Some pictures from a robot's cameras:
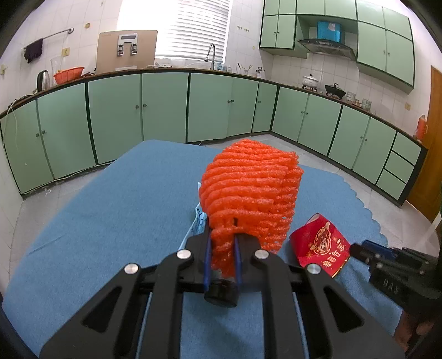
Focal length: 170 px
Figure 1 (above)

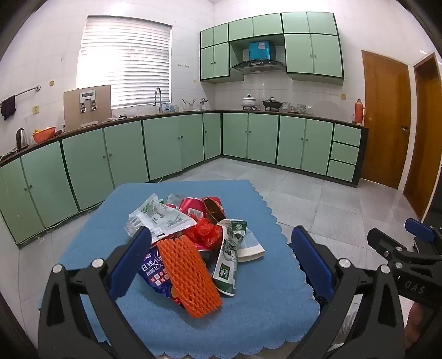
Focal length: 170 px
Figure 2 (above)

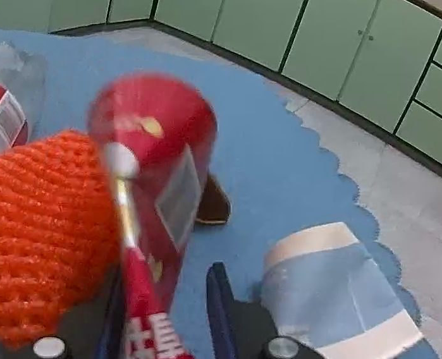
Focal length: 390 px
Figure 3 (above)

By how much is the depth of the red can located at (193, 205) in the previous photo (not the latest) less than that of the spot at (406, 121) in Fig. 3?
153.2 cm

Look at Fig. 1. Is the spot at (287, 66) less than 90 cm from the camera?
no

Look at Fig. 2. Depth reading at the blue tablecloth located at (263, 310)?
21.0 cm

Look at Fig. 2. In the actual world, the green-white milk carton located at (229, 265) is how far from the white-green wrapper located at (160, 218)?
17.8 cm

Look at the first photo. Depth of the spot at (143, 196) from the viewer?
25.5 cm

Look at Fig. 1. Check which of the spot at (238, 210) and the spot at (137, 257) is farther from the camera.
the spot at (137, 257)

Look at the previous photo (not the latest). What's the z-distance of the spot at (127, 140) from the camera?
144.2 cm

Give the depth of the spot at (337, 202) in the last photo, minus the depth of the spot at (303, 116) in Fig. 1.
-161.5 cm

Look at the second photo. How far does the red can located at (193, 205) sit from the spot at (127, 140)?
146.2 cm

